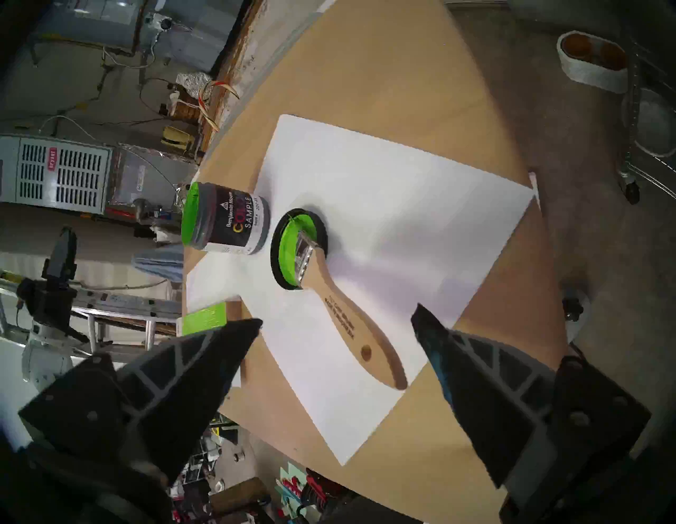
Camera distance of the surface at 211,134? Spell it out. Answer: One hundred twenty-nine centimetres.
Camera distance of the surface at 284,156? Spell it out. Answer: Twenty-eight centimetres.
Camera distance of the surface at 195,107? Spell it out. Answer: One hundred forty-one centimetres.
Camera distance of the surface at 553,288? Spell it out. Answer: Ten centimetres.
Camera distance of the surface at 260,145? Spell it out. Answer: Thirty-three centimetres.
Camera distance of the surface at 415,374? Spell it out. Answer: Fourteen centimetres.
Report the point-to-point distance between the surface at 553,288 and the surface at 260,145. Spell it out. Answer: Thirty-four centimetres.
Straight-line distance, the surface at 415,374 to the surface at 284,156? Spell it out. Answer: Twenty-four centimetres.
